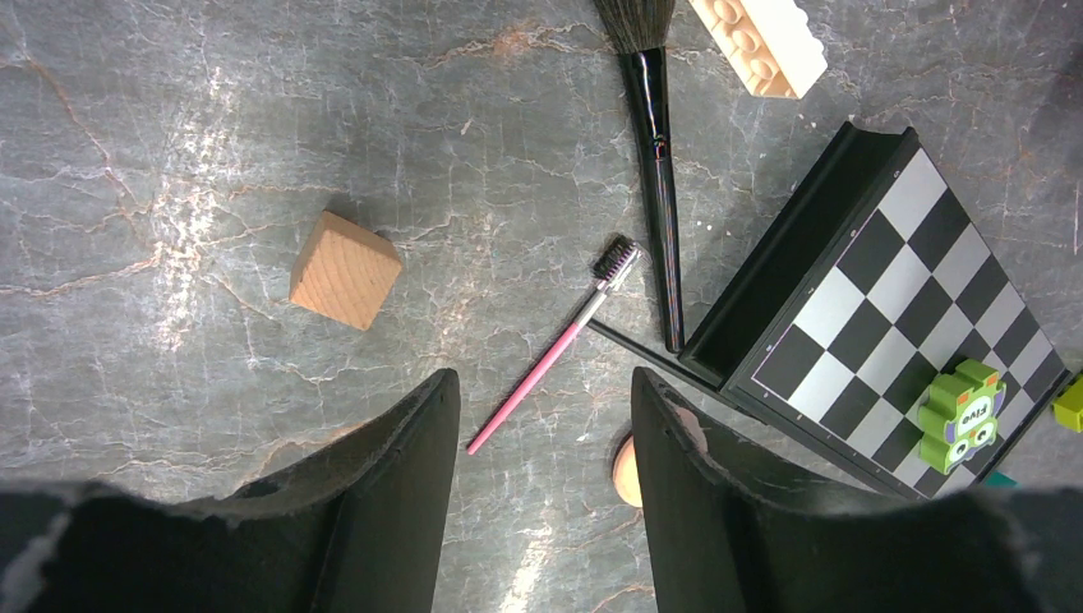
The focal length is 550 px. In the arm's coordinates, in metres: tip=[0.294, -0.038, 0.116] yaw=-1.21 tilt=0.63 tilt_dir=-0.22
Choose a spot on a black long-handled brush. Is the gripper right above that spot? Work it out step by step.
Black long-handled brush: pixel (626, 28)
Where the gripper would land: (452, 270)
Offset right in the image ≈ 0.074 m
Offset up in the image ≈ 0.096 m
Image right, in the arm's axes = (cos(yaw), sin(yaw)) = (cos(-1.21), sin(-1.21)) = (0.353, -0.936)
Image up, in the arm's axes = (-sin(yaw), cos(yaw)) = (0.936, 0.353)
Move = offset right · image right + offset up · image up = 0.074 · (0.353, -0.936) + 0.096 · (0.936, 0.353) = (0.116, -0.035) m
New position = tip + move = (0.294, -0.038) + (0.116, -0.035) = (0.410, -0.073) m
Length of the move = √(0.116² + (-0.035)²) = 0.121 m
Lined up (within 0.02 m)? 0.121 ≥ 0.02, so no
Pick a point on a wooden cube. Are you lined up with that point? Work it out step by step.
Wooden cube: pixel (348, 267)
Where the gripper would land: (452, 270)
Offset right in the image ≈ -0.044 m
Offset up in the image ≈ 0.014 m
Image right, in the arm's axes = (cos(yaw), sin(yaw)) = (cos(-1.21), sin(-1.21)) = (0.353, -0.936)
Image up, in the arm's axes = (-sin(yaw), cos(yaw)) = (0.936, 0.353)
Move = offset right · image right + offset up · image up = -0.044 · (0.353, -0.936) + 0.014 · (0.936, 0.353) = (-0.002, 0.046) m
New position = tip + move = (0.294, -0.038) + (-0.002, 0.046) = (0.292, 0.008) m
Length of the move = √((-0.002)² + 0.046²) = 0.046 m
Lined up (within 0.02 m)? 0.046 ≥ 0.02, so no
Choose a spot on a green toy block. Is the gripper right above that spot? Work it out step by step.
Green toy block: pixel (957, 415)
Where the gripper would land: (452, 270)
Offset right in the image ≈ 0.300 m
Offset up in the image ≈ -0.117 m
Image right, in the arm's axes = (cos(yaw), sin(yaw)) = (cos(-1.21), sin(-1.21)) = (0.353, -0.936)
Image up, in the arm's axes = (-sin(yaw), cos(yaw)) = (0.936, 0.353)
Move = offset right · image right + offset up · image up = 0.300 · (0.353, -0.936) + (-0.117) · (0.936, 0.353) = (-0.004, -0.322) m
New position = tip + move = (0.294, -0.038) + (-0.004, -0.322) = (0.290, -0.360) m
Length of the move = √((-0.004)² + (-0.322)²) = 0.322 m
Lined up (within 0.02 m)? 0.322 ≥ 0.02, so no
